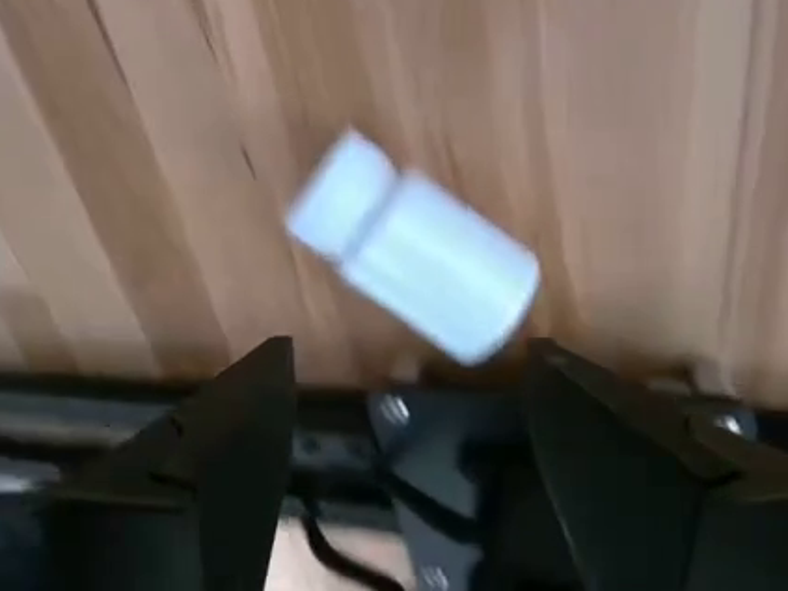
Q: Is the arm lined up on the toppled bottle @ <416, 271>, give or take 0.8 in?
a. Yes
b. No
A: a
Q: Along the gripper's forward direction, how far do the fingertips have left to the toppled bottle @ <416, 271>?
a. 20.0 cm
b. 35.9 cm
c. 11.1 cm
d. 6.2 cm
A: d
